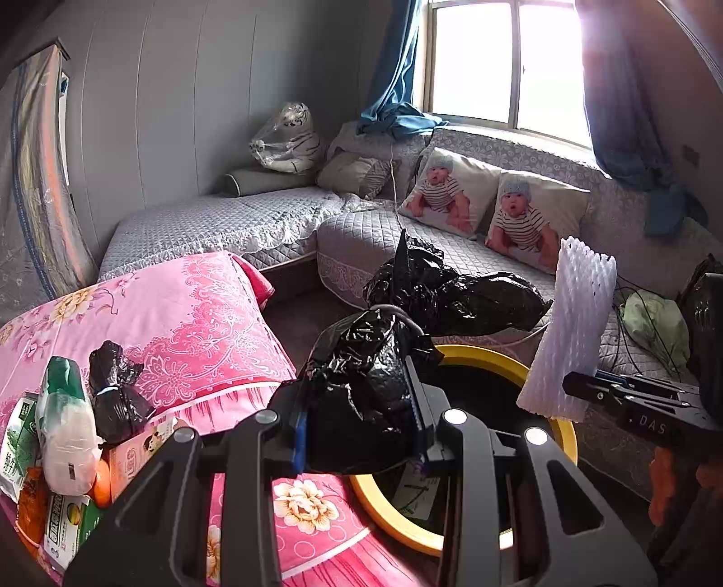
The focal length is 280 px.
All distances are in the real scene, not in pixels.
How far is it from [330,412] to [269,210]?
131.2cm

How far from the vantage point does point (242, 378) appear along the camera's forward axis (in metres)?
0.267

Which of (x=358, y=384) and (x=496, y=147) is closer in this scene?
(x=358, y=384)

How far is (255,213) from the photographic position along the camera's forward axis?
3.881ft

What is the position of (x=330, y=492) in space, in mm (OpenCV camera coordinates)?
(-26, 166, 186)

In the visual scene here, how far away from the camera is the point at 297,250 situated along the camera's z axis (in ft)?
3.690

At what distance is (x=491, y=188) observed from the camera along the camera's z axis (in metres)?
1.039

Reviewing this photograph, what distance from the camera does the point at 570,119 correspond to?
1.051m

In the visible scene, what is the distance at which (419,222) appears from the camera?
116.6 centimetres

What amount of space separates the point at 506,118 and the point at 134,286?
2.000 m

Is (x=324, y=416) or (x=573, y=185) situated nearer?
(x=324, y=416)

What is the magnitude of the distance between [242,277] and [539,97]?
1.885m

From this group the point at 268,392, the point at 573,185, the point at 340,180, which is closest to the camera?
the point at 268,392

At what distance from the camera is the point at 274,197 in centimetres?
147.7

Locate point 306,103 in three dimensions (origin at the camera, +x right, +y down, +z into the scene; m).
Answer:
(-0.422, -1.462, 1.747)

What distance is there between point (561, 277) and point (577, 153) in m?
1.515

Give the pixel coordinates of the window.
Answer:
(511,63)

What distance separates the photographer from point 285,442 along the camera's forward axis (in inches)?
2.78
